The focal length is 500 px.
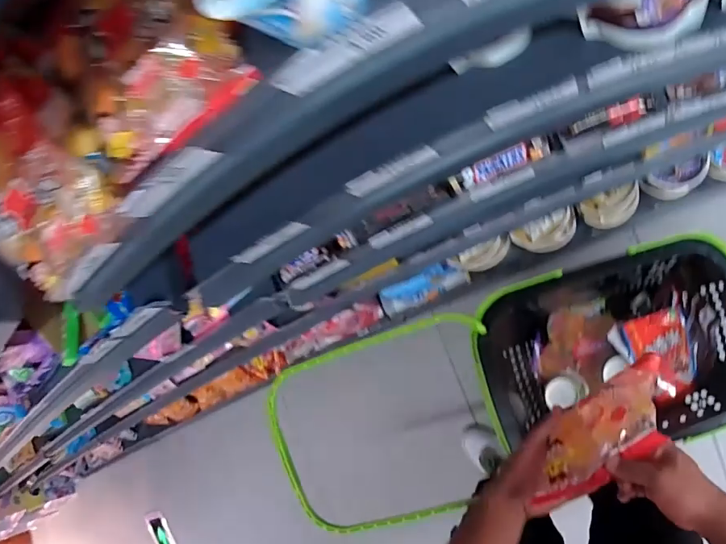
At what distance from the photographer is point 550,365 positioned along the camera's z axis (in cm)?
106.1

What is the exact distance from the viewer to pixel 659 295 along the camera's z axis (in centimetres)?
94.1

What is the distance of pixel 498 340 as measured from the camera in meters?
0.905

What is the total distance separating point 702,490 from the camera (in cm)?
34.0

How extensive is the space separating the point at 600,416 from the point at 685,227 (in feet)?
2.610

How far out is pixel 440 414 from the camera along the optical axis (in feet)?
4.078

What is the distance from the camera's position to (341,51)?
312 mm

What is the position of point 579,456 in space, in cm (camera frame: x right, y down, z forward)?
(23.7, 21.1, 49.6)

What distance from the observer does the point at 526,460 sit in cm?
52.2

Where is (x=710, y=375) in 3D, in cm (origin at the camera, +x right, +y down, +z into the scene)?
(71.3, 21.1, 83.2)

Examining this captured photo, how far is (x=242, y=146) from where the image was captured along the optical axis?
374 millimetres

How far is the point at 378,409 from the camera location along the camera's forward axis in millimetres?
1199

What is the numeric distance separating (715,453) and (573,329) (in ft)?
1.699

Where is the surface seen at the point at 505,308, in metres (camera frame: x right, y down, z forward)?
(0.273, 0.069, 0.924)
